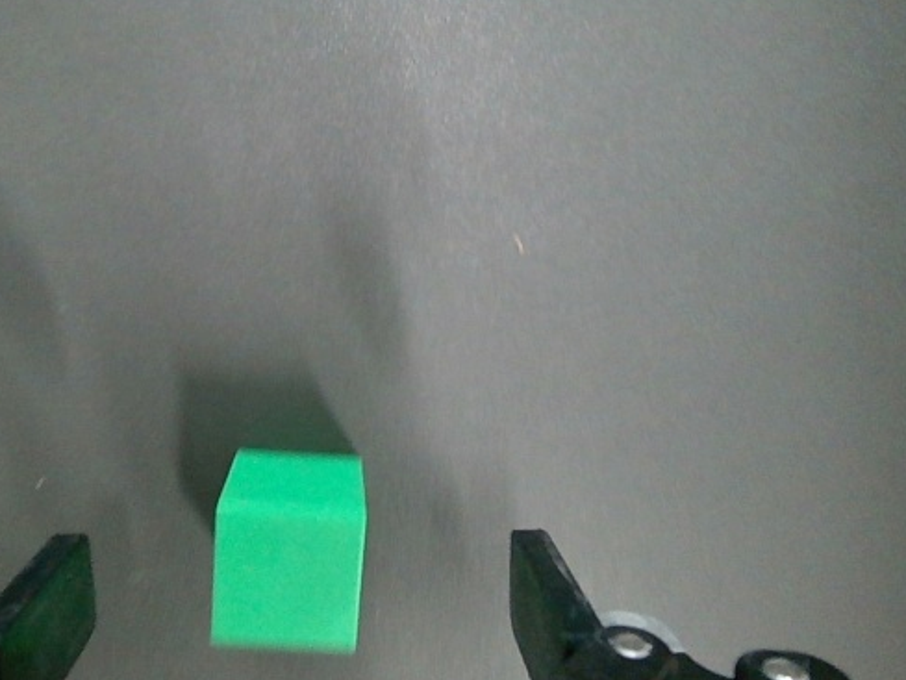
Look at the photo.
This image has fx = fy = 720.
How broad is the green cube? 3.4 cm.
What distance separates the green cube from the camera? 16.5 cm.
